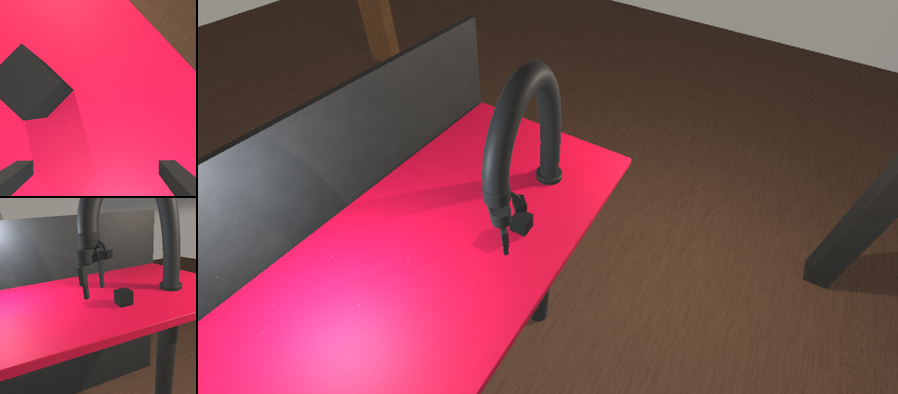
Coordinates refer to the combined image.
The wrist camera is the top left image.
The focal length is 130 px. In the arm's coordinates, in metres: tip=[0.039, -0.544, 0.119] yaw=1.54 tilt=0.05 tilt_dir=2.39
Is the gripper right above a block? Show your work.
Block: pixel (30, 85)
Going straight down, the gripper lands at: (99, 145)
Gap right in the picture ≈ -0.062 m
Gap up in the picture ≈ 0.071 m
Picture right, in the arm's axes = (cos(yaw), sin(yaw)) = (cos(1.54), sin(1.54)) = (0.031, 1.000)
Picture up, in the arm's axes = (-sin(yaw), cos(yaw)) = (-1.000, 0.031)
Move = gap right × picture right + gap up × picture up = -0.062 × (0.031, 1.000) + 0.071 × (-1.000, 0.031) = (-0.073, -0.060) m
Goal = tip + move = (0.039, -0.544) + (-0.073, -0.060) = (-0.034, -0.604) m
Length of the move = √((-0.073)² + (-0.060)²) = 0.094 m
Lined up (within 0.02 m)? 0.094 ≥ 0.02, so no
